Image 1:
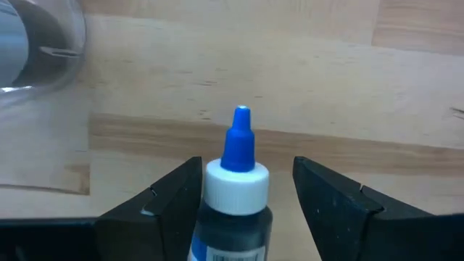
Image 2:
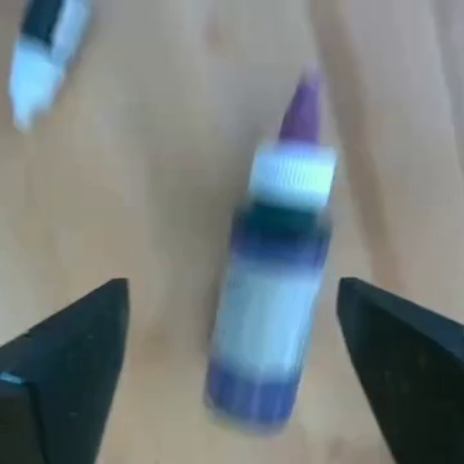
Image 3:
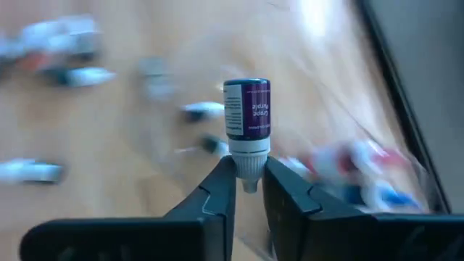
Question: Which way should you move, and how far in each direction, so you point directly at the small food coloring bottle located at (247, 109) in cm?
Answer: The move is 0.4 cm left and 3.1 cm up.

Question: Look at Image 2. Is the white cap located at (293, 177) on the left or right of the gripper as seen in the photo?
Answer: Right, as far as I can tell.

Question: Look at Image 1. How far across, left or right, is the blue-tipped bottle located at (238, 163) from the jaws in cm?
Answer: My estimate is 0.8 cm left.

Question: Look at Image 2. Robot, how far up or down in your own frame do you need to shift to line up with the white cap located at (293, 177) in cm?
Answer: Go 2.5 cm up.

